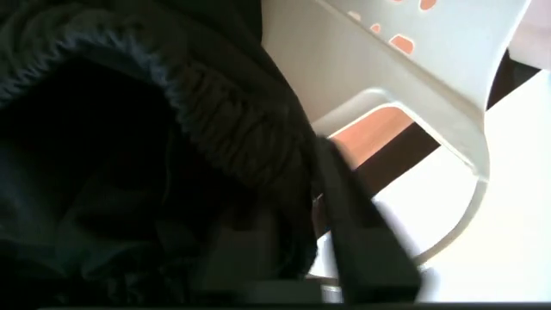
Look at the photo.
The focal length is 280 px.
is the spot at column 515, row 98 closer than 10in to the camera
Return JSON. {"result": false}
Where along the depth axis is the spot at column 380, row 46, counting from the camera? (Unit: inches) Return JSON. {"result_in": 8.3}
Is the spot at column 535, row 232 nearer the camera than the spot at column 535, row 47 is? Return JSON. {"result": true}
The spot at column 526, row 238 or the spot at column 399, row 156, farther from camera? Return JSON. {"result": "spot at column 399, row 156"}
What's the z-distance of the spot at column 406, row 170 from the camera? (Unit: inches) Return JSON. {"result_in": 24.2}
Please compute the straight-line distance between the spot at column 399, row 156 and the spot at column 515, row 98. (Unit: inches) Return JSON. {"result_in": 9.4}
